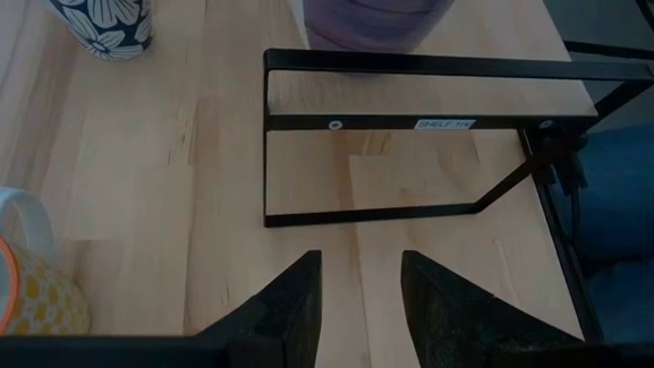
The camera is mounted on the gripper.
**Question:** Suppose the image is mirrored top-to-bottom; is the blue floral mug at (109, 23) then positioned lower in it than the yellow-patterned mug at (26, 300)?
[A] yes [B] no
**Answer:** A

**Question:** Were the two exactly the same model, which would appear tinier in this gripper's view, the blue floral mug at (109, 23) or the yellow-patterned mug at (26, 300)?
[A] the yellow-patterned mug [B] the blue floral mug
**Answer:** B

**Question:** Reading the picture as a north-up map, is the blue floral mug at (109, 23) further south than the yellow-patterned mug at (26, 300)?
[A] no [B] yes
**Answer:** A

